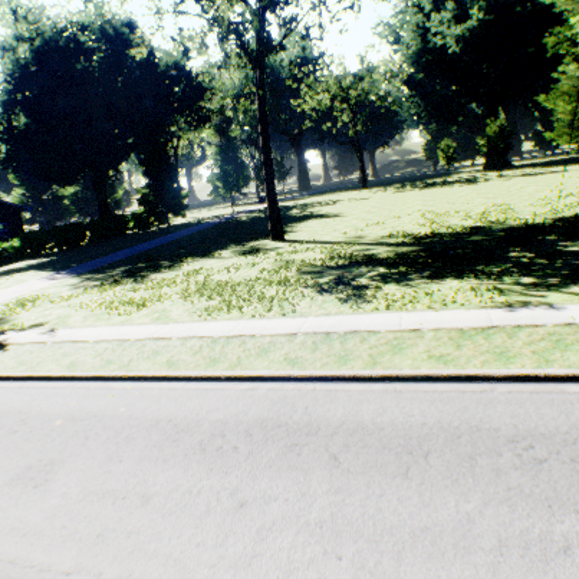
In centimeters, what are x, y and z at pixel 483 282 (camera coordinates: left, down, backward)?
(-517, -27, -1291)

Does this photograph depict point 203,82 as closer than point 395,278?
No

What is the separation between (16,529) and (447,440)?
5412 mm

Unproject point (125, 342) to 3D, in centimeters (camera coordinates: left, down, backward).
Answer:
(424, 132, -1168)

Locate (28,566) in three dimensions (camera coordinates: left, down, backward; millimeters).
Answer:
(2796, 2919, -4973)

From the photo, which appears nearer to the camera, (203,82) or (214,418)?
(214,418)

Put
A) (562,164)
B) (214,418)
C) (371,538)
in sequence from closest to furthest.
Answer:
(371,538), (214,418), (562,164)

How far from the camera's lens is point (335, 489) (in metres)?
5.62

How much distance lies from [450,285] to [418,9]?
61336mm

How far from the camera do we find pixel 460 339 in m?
9.08

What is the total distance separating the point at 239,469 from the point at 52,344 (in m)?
8.64

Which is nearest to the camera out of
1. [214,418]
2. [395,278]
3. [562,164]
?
[214,418]

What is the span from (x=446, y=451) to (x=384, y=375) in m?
2.13

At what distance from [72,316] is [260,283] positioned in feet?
22.0

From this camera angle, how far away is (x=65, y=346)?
1202 centimetres

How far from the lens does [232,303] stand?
14079 mm

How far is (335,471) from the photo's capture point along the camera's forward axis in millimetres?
5920

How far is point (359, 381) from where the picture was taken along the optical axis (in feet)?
26.9

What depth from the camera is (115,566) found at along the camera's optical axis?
485 cm

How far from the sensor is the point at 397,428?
263 inches

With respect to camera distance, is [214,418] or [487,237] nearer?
[214,418]

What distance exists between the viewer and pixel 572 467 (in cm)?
554

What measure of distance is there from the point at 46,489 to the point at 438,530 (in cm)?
494
